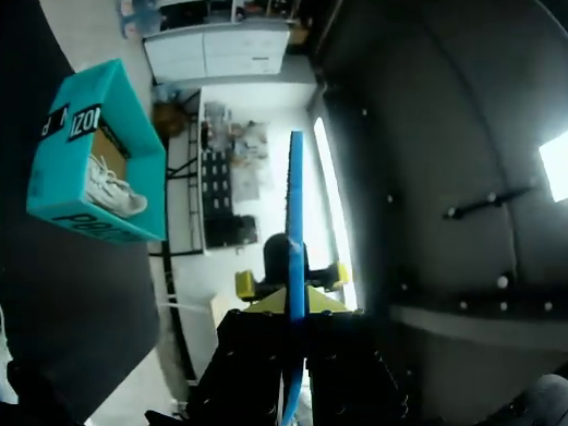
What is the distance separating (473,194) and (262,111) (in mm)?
3378

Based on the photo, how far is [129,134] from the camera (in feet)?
1.663

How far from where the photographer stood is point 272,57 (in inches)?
104.32

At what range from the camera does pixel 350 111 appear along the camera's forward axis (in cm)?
350.1

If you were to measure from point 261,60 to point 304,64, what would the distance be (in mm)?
958

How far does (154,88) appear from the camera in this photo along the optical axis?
253.0 centimetres

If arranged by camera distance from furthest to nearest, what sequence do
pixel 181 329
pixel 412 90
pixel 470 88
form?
pixel 181 329 > pixel 412 90 > pixel 470 88

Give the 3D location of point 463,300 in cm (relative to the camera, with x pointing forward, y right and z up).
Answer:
(176.7, 188.1, -97.1)

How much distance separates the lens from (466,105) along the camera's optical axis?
1526 mm

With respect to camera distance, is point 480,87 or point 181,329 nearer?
point 480,87

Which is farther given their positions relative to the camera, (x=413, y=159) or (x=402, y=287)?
(x=402, y=287)

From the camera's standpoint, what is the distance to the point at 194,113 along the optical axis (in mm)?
3329

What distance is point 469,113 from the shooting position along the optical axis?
1.523 m

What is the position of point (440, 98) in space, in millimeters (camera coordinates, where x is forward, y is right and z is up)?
(1816, 1666, 1215)

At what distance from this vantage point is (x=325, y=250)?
3.278 meters

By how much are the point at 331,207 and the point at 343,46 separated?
271.8 cm

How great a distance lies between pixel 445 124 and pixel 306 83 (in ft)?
7.209

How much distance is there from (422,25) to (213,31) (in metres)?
2.495

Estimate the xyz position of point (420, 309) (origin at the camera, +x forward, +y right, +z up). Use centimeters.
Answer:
(218.0, 156.2, -116.4)

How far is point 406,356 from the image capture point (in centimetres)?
279.0

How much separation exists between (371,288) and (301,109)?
3.236 metres

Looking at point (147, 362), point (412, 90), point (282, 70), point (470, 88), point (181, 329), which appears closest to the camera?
point (470, 88)

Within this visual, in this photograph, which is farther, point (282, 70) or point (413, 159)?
point (282, 70)
